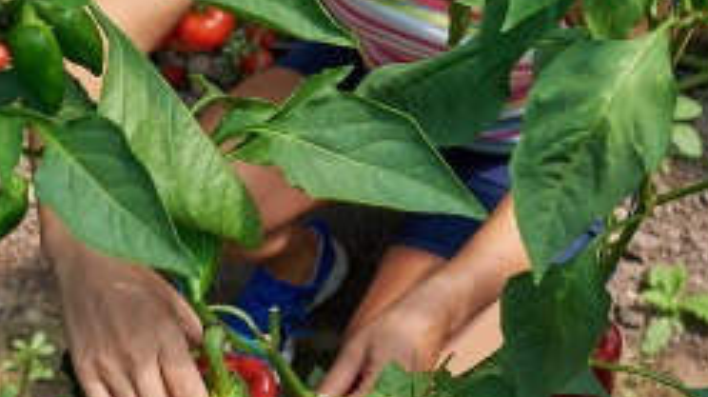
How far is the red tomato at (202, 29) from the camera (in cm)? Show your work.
Edge pixels: (176, 29), (235, 29)
Actual size ≈ 8.3 cm
Apparent size = 235 - 176 = 59 px
Focal length ≈ 1680 px
Distance from the camera = focal length * actual size / apparent size = 1680 * 8.3 / 59 = 236.3 cm
